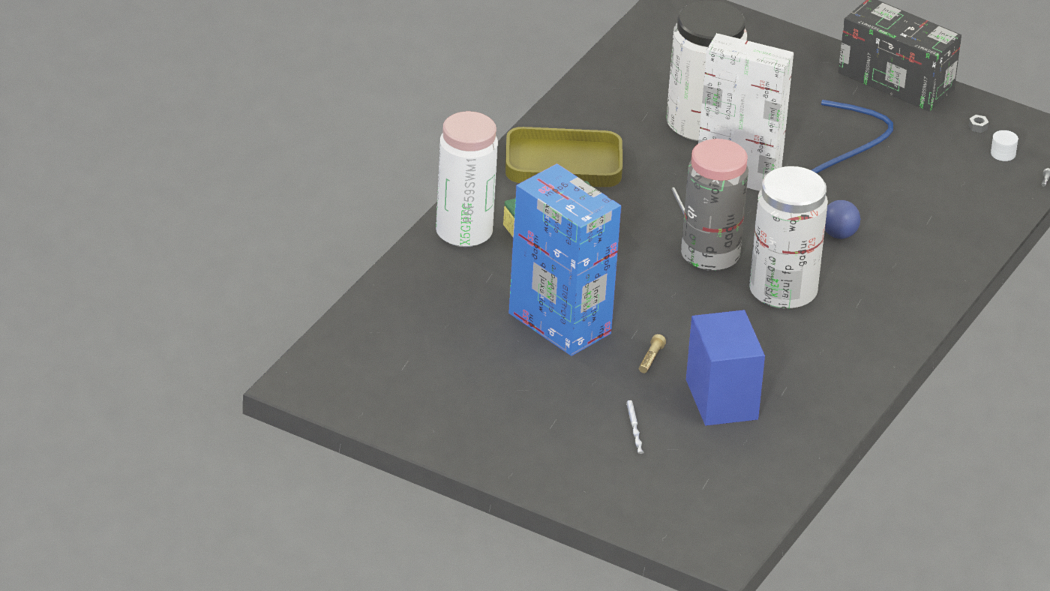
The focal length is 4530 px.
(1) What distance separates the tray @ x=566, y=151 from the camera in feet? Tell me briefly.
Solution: Depth: 16.8 ft.
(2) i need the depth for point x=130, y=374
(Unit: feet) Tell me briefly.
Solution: Roughly 20.4 ft from the viewpoint.
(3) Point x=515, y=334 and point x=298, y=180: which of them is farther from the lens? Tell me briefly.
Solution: That's point x=298, y=180.
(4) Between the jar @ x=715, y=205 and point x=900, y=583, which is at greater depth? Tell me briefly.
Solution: It's point x=900, y=583.
